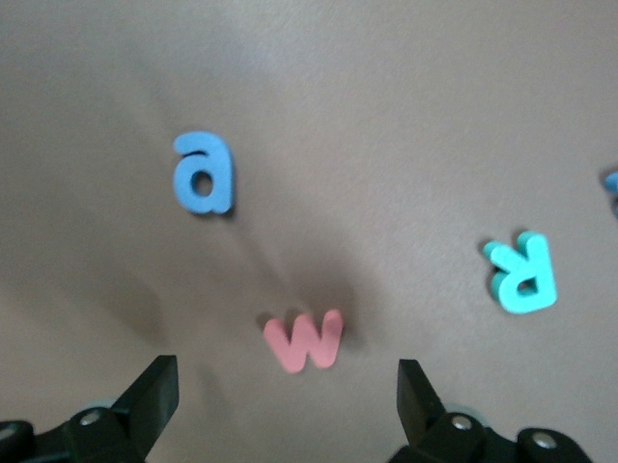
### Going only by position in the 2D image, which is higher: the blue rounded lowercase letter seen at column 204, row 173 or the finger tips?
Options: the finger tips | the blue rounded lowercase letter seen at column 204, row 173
the blue rounded lowercase letter seen at column 204, row 173

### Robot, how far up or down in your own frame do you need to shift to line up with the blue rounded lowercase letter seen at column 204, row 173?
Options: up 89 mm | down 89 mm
up 89 mm

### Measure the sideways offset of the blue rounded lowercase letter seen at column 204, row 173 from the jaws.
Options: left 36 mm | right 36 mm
left 36 mm

